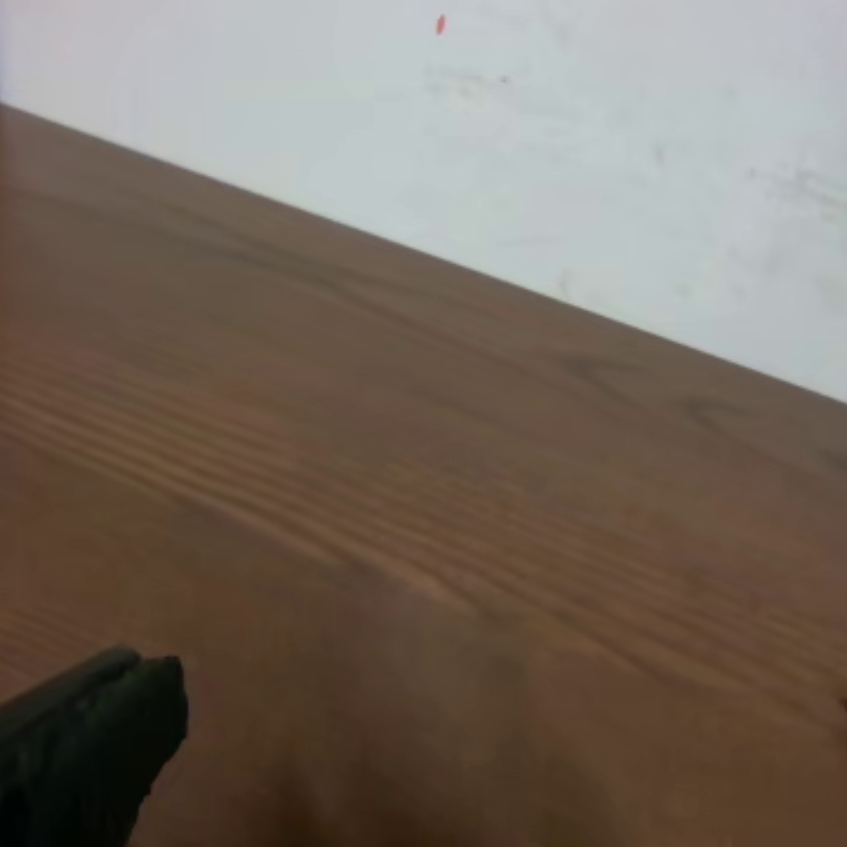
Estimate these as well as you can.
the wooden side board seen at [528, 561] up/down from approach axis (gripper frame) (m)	down: 0.14
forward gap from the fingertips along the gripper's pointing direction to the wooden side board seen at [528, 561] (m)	0.22
